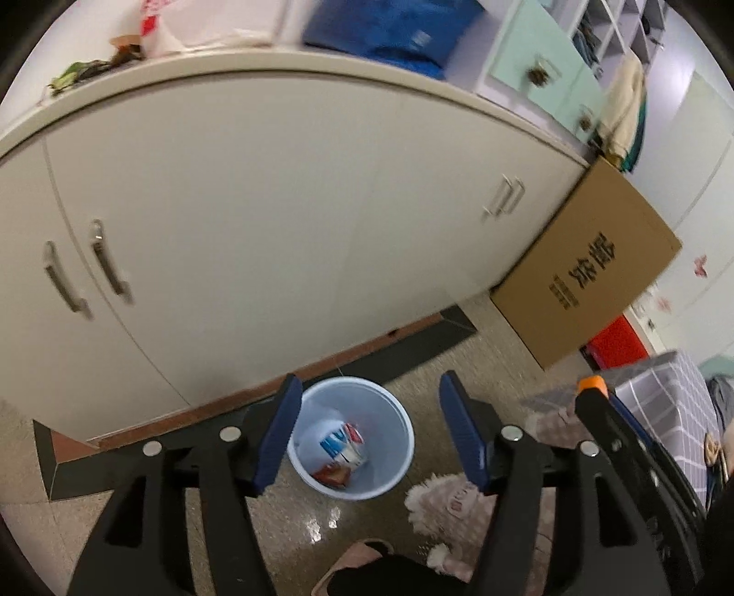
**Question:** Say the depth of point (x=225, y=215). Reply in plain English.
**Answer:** Point (x=225, y=215) sits about 10.6 inches away.

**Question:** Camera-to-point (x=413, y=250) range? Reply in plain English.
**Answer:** Depth: 22.1 inches.

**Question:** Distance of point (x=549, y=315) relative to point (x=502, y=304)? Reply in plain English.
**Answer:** Around 9.7 inches.

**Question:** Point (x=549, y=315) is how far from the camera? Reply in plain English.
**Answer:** Somewhere near 39.5 inches.

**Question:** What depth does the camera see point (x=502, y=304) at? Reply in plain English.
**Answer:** 47.3 inches.

